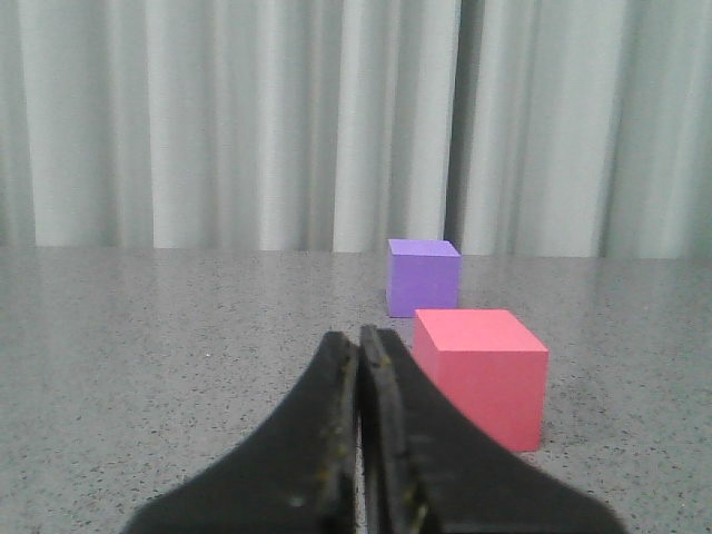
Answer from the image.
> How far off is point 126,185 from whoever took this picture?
71.4 centimetres
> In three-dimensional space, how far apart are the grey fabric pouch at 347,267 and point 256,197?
This photo doesn't show any grey fabric pouch.
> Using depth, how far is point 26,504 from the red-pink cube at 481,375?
22.7 centimetres
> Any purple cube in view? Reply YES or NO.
YES
